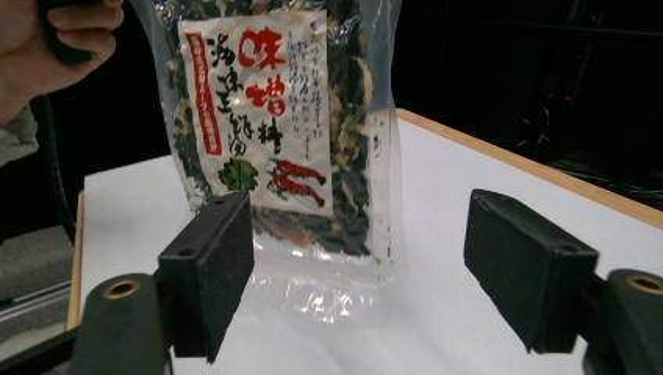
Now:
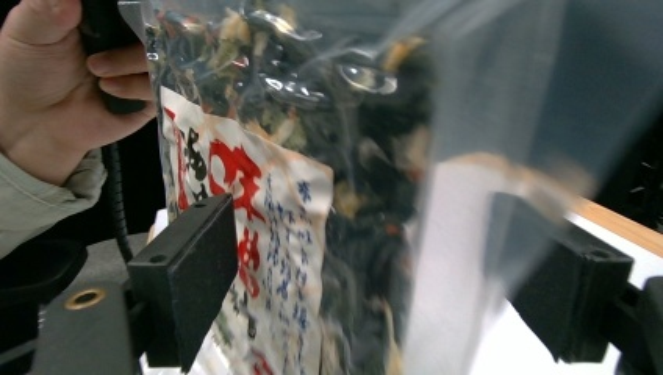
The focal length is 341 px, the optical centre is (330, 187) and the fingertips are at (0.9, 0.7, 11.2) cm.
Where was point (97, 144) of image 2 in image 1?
[47, 90]
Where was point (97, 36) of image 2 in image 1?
out of view
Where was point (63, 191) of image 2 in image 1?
[10, 134]
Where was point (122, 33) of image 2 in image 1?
out of view
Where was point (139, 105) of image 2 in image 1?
[87, 56]
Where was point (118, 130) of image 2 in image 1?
[65, 78]
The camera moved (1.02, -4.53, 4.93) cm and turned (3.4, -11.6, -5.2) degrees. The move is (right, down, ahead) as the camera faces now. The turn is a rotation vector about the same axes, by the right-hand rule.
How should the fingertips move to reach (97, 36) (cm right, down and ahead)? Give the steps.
In image 1: out of view, so can't triangulate
Depth ≈ 19.7 cm
Right of the camera ≈ -13.6 cm
Down from the camera ≈ -8.8 cm
Offset = (right, down, depth) - fingertips = (-13.6, -8.8, 19.7) - (0.9, 0.7, 11.2) = (-14.5, -9.5, 8.5) cm
Would the fingertips close on that exact spot? no
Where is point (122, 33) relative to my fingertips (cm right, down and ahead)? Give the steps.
In image 1: out of view, so can't triangulate
Depth ≈ 20.2 cm
Right of the camera ≈ -12.5 cm
Down from the camera ≈ -9.2 cm
Offset = (right, down, depth) - fingertips = (-12.5, -9.2, 20.2) - (0.9, 0.7, 11.2) = (-13.4, -9.9, 9.0) cm
Would the fingertips close on that exact spot? no
